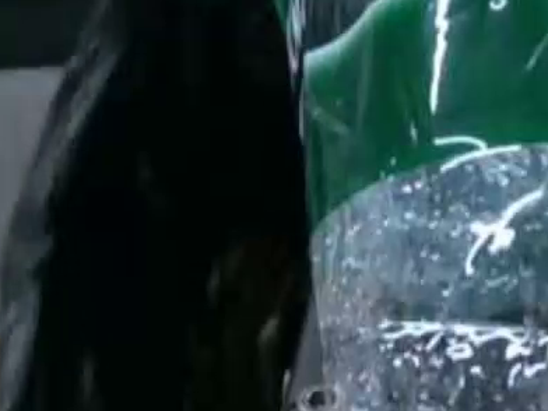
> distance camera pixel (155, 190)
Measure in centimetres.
Close to 31.6 cm.
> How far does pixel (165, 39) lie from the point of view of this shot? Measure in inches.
It's roughly 11.9 in from the lens.
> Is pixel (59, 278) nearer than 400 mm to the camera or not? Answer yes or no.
yes
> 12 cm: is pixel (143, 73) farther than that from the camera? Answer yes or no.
yes
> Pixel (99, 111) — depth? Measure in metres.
Roughly 0.293 m from the viewpoint.
